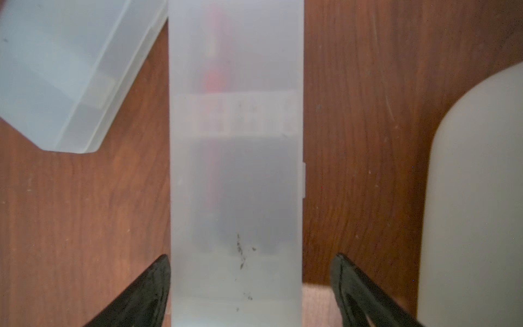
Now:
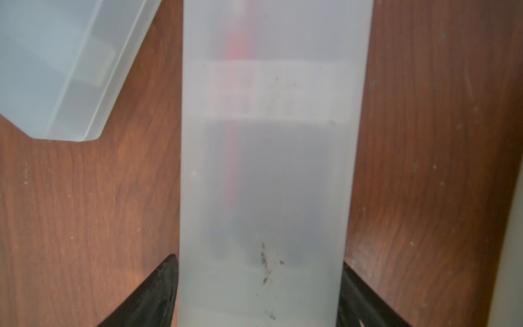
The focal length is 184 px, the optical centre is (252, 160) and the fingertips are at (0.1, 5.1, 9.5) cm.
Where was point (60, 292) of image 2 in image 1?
[52, 291]
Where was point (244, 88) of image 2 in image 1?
[219, 112]
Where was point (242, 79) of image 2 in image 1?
[217, 106]
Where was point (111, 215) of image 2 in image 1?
[104, 218]
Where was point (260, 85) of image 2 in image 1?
[230, 109]
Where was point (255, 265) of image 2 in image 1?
[233, 254]
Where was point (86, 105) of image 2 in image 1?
[89, 123]
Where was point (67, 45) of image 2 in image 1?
[78, 77]
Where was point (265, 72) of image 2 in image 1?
[234, 100]
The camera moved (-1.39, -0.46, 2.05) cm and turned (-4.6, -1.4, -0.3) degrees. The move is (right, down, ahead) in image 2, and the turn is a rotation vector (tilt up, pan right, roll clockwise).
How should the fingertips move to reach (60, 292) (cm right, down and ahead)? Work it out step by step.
Same point in image 1: (52, 291)
Lens distortion: small
With the camera's turn undone = (52, 291) rotated by (4.6, 1.4, 0.3) degrees = (71, 266)
Parallax in y = 266 − 292 = -26 px
Pixels from centre = 266 − 160 = 106 px
Depth = (focal length × move down − pixels from centre × move ahead) / parallax = (184 × (-0.46) − 106 × 2.05) / (-26) = (-84.64 − 217.3) / (-26) = -301.94 / (-26) = 11.6 cm
Right of the camera ≈ -12.2 cm
Down from the camera ≈ 7.8 cm
From the fingertips = (right, down, depth) − fingertips = (-12.2, 7.8, 11.6) − (0.1, 5.1, 9.5) = (-12.3, 2.7, 2.1) cm
Would the fingertips close on that exact spot? no
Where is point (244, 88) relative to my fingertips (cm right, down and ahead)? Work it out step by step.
Same point in image 1: (219, 112)
Lens distortion: small
With the camera's turn undone = (219, 112) rotated by (4.6, 1.4, 0.3) degrees = (223, 96)
Parallax in x = 223 − 244 = -21 px
Pixels from centre = 223 − 252 = -29 px
Depth = (focal length × move right − pixels from centre × move ahead) / parallax = (184 × (-1.39) − (-29) × 2.05) / (-21) = (-255.76 − (-59.45)) / (-21) = -196.31 / (-21) = 9.3 cm
Right of the camera ≈ -0.4 cm
Down from the camera ≈ -3.5 cm
From the fingertips = (right, down, depth) − fingertips = (-0.4, -3.5, 9.3) − (0.1, 5.1, 9.5) = (-0.5, -8.6, -0.2) cm
Would the fingertips close on that exact spot? no
